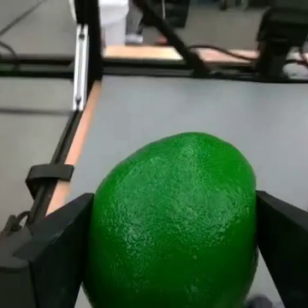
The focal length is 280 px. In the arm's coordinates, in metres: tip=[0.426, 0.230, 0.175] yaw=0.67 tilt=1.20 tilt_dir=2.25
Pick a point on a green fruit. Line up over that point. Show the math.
Green fruit: pixel (173, 226)
Spot straight below the gripper: (170, 201)
Gap right in the image ≈ -0.002 m
Gap up in the image ≈ -0.025 m
Image right, in the arm's axes = (cos(yaw), sin(yaw)) = (cos(0.67), sin(0.67)) = (0.784, 0.621)
Image up, in the arm's axes = (-sin(yaw), cos(yaw)) = (-0.621, 0.784)
Move = gap right × image right + gap up × image up = -0.002 × (0.784, 0.621) + (-0.025) × (-0.621, 0.784) = (0.014, -0.021) m
New position = tip + move = (0.426, 0.230) + (0.014, -0.021) = (0.440, 0.209) m
Distance to move = √(0.014² + (-0.021)²) = 0.025 m
Lined up before the move (within 0.02 m)? 0.025 ≥ 0.02, so no
